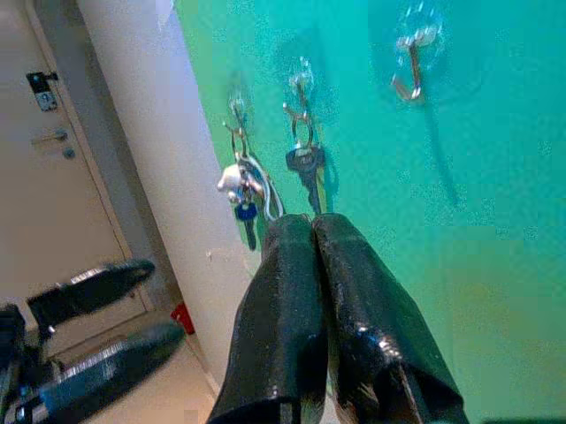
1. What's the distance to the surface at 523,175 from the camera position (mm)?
116mm
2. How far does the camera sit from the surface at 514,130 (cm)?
11.3cm
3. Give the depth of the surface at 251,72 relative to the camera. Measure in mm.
244mm
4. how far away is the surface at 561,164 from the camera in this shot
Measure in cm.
10.6cm
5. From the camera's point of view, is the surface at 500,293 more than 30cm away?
no
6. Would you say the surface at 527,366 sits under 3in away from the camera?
no
